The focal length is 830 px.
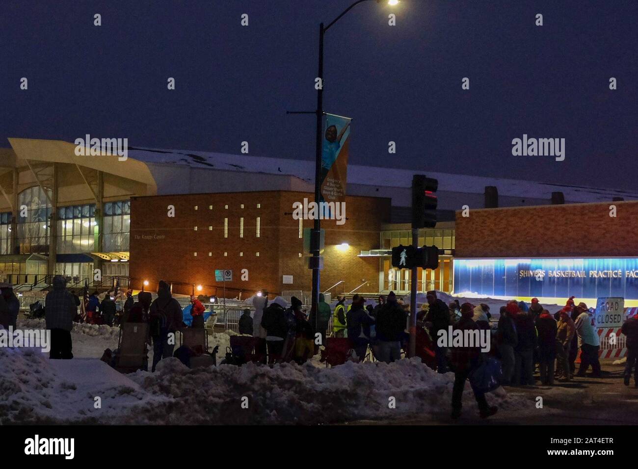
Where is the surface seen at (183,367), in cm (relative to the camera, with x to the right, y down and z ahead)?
(-205, 201, 1249)

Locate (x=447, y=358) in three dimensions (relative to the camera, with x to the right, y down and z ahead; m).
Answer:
(1.90, 1.83, 12.20)

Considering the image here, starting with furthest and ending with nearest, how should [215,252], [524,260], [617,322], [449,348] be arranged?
[215,252]
[524,260]
[617,322]
[449,348]

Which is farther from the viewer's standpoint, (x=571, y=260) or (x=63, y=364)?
(x=571, y=260)

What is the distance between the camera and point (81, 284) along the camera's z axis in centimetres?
6844

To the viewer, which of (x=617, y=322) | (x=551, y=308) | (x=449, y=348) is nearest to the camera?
(x=449, y=348)

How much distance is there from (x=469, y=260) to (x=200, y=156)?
32951 mm

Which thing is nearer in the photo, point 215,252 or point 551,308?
point 551,308

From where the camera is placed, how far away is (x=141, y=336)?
581 inches

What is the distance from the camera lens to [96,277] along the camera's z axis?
64938 millimetres

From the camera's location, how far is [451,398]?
13.0 meters

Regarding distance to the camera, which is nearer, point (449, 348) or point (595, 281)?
point (449, 348)

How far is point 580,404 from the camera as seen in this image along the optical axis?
1398 centimetres

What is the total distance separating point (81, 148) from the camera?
198ft

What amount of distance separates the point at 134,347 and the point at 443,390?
5521mm

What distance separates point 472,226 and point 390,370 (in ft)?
122

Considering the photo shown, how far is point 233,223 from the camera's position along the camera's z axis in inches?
2151

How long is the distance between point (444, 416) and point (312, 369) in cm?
226

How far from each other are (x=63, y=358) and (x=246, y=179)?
50.3 m

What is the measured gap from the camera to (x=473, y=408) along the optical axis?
12.7 metres

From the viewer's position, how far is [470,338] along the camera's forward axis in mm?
12031
